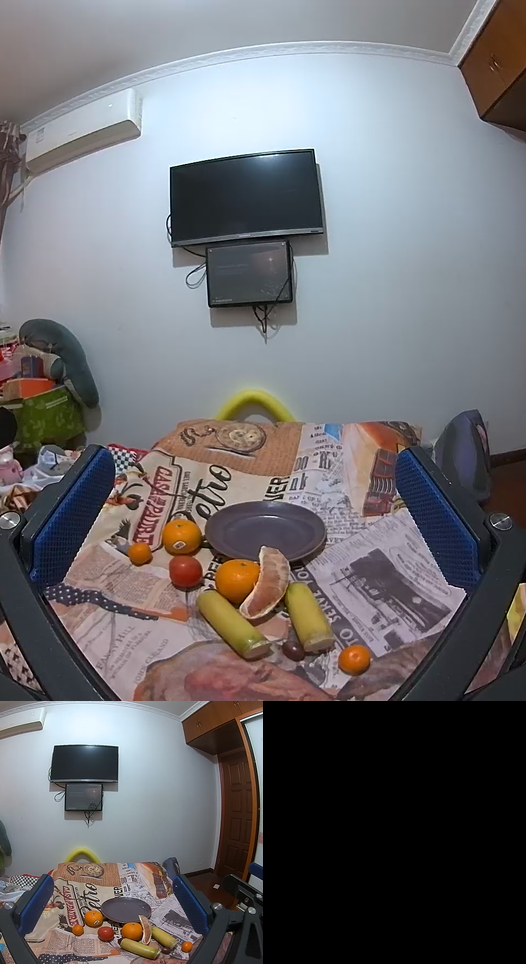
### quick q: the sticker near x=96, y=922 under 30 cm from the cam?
no

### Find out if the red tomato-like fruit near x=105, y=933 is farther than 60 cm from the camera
no

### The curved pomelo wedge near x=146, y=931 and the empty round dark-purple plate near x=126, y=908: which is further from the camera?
empty round dark-purple plate

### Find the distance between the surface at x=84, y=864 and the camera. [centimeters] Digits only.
83

